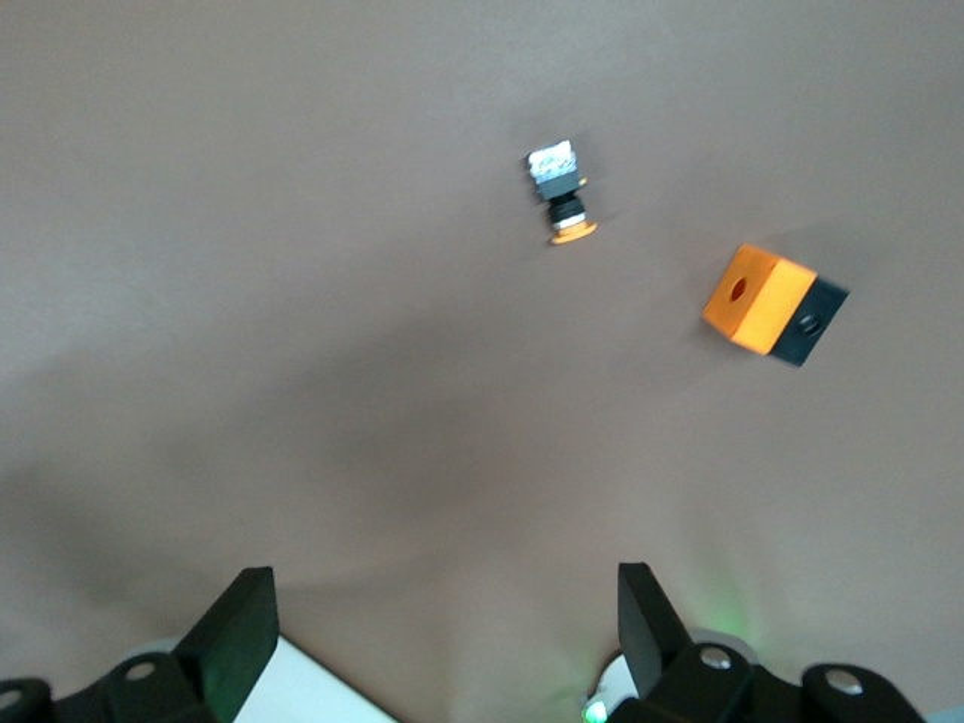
Prompt: Set the gripper width for the orange cube: how wide is it?
Response: around 9.4cm

Prompt: need distance the orange cube seen at (768,300) to the yellow-orange capped button seen at (561,196)
Response: around 18.2cm

